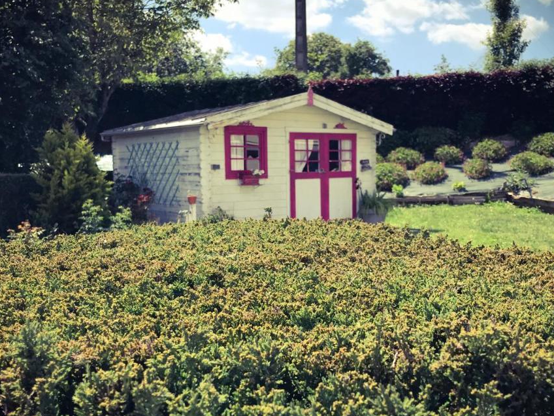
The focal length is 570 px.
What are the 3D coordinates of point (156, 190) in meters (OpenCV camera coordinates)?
(-3.07, -0.46, 14.56)

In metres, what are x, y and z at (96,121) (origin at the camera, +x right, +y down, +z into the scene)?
(-6.45, -3.06, 20.44)

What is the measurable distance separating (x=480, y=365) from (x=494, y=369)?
0.10 meters

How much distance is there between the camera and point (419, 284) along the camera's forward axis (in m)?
4.37

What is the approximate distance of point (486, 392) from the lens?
2.56 m

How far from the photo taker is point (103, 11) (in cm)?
1998

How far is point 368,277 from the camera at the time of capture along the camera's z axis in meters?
4.63

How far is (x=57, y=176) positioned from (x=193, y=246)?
23.2 feet

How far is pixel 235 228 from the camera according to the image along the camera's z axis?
7394mm

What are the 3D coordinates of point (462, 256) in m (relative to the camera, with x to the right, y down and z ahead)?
(1.76, 0.46, 5.40)

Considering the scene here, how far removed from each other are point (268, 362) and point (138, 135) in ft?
44.2

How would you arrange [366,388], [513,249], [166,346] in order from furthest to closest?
[513,249]
[166,346]
[366,388]

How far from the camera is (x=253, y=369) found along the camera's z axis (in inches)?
112

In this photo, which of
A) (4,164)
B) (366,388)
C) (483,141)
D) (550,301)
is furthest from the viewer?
(483,141)

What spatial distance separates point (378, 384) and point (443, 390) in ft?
1.31

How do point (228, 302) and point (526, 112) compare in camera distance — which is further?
point (526, 112)

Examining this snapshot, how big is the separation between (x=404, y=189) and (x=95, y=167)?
34.3ft

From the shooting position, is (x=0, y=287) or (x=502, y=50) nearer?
(x=0, y=287)

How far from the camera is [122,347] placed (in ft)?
10.2

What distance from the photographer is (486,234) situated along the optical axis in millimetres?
11597

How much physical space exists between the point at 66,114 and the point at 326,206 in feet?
25.5

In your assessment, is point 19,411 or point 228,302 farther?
point 228,302

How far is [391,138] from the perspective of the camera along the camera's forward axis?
23384 mm
